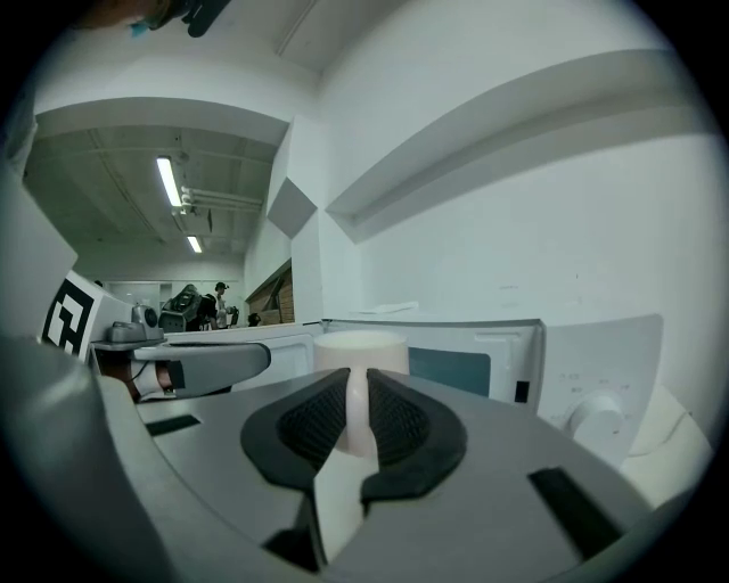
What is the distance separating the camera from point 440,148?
424mm

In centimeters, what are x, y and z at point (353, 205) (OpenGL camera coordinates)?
(-5.0, 36.7, -74.4)

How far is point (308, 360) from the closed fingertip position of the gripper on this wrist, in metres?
0.26

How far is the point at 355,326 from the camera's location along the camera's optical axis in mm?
278

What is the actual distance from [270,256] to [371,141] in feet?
5.53

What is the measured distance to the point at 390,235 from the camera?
66.8 cm

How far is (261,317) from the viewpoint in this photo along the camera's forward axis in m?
2.95

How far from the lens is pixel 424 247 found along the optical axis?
0.55 meters

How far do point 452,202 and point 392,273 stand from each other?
332 mm

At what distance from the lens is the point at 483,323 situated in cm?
14.1

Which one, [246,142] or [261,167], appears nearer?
[246,142]

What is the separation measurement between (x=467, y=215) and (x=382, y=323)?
0.43 metres

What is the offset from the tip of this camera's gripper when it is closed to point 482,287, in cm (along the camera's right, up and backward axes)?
(33.0, 4.7, -31.1)

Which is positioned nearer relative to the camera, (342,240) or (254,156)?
(342,240)

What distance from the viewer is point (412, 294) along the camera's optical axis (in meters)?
0.59

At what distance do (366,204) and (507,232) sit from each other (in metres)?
0.58

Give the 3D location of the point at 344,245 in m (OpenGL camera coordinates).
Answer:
(-0.094, 0.187, -0.786)

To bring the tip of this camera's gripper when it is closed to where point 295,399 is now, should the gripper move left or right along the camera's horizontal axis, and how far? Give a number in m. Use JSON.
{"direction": "left", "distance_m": 0.025}

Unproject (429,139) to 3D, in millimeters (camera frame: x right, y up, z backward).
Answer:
(189, 422, -389)

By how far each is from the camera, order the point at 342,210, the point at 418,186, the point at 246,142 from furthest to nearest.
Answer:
1. the point at 246,142
2. the point at 342,210
3. the point at 418,186

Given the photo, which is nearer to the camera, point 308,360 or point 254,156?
point 308,360

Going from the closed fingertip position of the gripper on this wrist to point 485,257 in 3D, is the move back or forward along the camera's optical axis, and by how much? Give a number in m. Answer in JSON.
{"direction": "forward", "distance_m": 0.302}

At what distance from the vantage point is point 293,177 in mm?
668

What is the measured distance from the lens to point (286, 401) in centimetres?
6.3

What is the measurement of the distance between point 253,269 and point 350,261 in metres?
2.97

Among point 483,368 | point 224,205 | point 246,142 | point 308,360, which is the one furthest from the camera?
point 224,205

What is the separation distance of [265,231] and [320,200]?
5.816 feet
